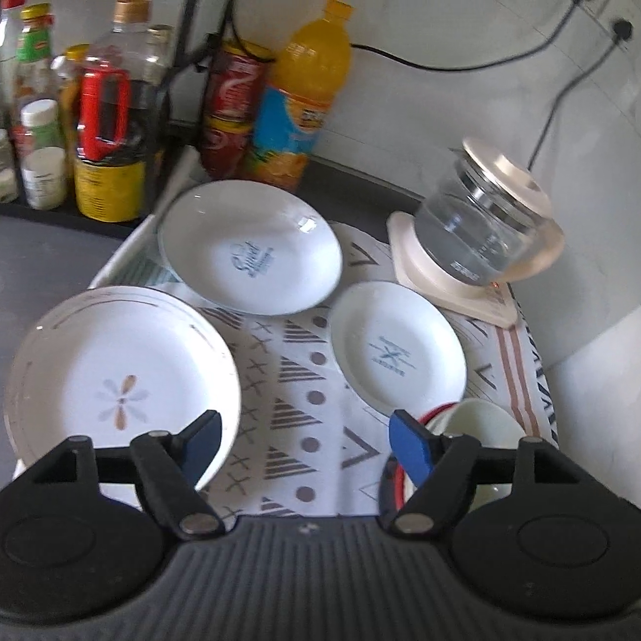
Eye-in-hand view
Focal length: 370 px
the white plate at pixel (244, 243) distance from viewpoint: 415 millimeters
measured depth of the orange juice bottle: 316 millimeters
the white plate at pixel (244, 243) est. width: 199 millimeters
